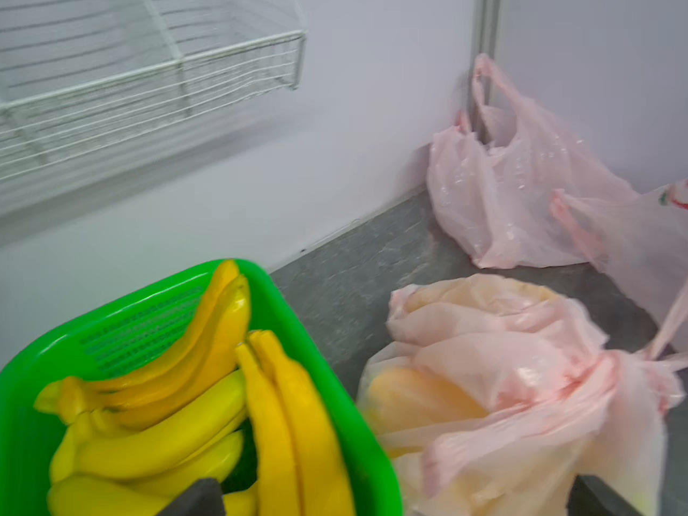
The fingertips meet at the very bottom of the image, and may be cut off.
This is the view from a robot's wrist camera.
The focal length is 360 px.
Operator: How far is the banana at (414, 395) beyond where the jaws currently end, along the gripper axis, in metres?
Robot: 0.17 metres
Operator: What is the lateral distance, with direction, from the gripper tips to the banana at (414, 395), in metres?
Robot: right 0.02 metres
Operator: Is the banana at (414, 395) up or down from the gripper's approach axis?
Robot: down
